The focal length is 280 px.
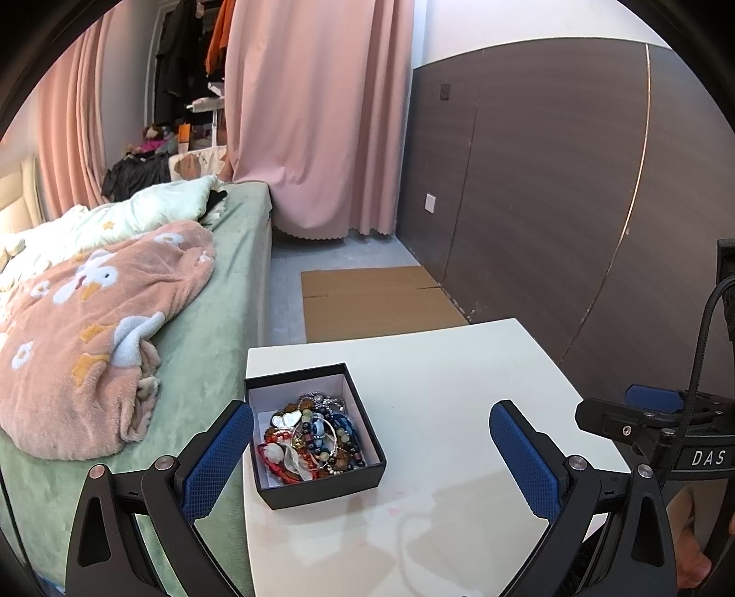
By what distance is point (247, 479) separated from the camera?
0.223 m

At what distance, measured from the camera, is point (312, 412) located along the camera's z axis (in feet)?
0.866

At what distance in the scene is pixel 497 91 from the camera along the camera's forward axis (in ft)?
2.347

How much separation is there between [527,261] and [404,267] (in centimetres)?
81.5

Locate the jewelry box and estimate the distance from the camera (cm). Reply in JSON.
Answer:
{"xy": [317, 432], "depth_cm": 23.3}

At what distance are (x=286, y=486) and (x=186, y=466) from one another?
0.139 metres

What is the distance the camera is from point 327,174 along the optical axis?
1.395m

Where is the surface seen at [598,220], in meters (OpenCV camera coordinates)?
(0.587, -0.255, 0.514)

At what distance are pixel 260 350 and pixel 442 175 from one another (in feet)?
4.048

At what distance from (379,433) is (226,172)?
1572 mm

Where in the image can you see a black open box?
(317,478)

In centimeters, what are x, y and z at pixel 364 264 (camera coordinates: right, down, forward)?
(-2.7, -30.5, 154.0)

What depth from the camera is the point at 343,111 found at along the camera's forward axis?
3.942 feet

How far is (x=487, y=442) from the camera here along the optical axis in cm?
27.8

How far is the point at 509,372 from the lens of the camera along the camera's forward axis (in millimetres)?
363

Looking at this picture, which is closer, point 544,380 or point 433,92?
point 544,380

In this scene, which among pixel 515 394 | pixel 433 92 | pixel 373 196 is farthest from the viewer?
pixel 373 196

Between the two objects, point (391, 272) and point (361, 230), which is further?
point (361, 230)

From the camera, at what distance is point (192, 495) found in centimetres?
5.6
